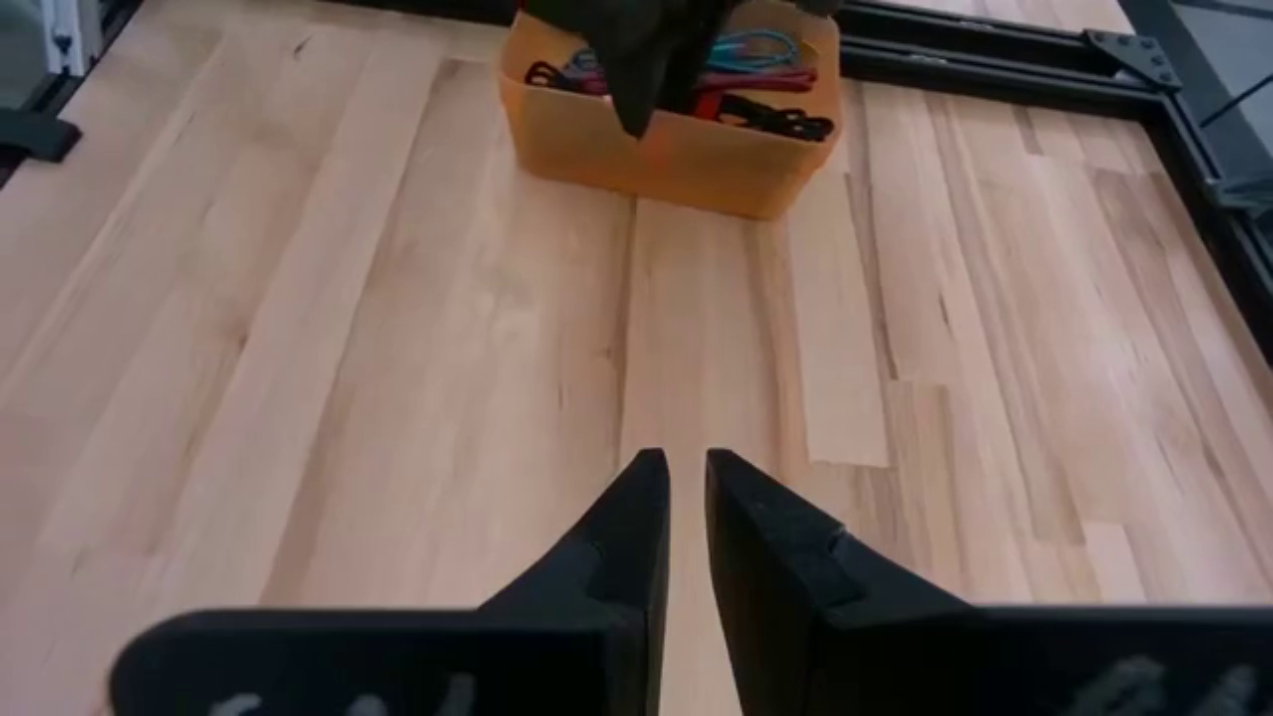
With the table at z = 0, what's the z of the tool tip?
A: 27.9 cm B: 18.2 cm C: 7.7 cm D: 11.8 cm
B

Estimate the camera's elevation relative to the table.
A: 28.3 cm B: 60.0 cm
A

